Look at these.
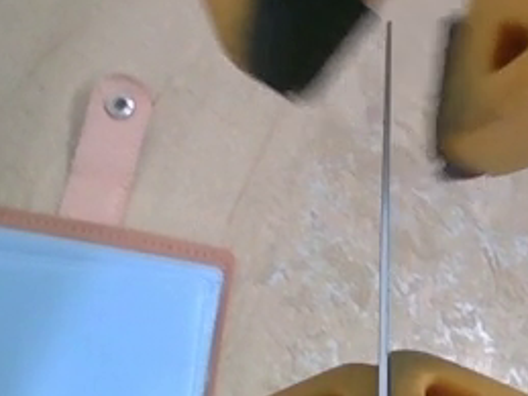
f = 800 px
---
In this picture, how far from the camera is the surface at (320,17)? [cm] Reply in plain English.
Depth: 10.2 cm.

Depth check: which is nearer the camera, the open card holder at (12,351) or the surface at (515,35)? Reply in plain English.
The nearer one is the surface at (515,35).

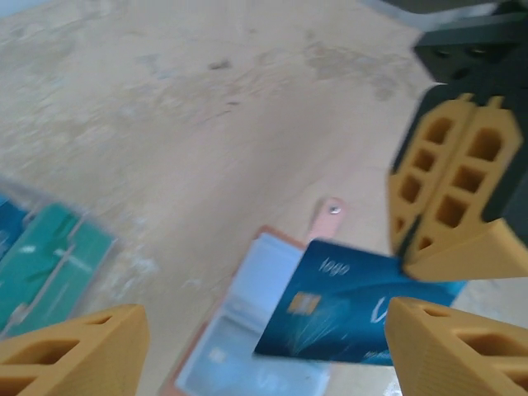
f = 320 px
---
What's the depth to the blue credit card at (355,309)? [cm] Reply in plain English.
Approximately 12.6 cm.

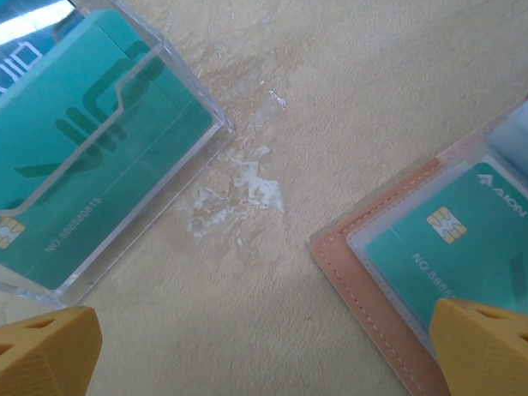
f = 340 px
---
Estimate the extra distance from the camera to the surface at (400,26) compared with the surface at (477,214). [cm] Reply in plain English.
By about 3.9 cm.

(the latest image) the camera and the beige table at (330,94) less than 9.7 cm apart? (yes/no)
No.

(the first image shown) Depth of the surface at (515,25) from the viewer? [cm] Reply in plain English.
7.4 cm or so.

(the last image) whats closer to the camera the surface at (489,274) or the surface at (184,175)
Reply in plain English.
The surface at (489,274) is nearer the lens.

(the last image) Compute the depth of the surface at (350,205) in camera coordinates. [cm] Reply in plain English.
The depth is 13.0 cm.

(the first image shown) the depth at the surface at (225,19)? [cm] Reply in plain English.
9.8 cm, roughly.

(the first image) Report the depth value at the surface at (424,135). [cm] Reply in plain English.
Close to 34.1 cm.

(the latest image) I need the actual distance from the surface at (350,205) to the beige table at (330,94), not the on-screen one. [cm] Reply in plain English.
Estimated: 5.1 cm.

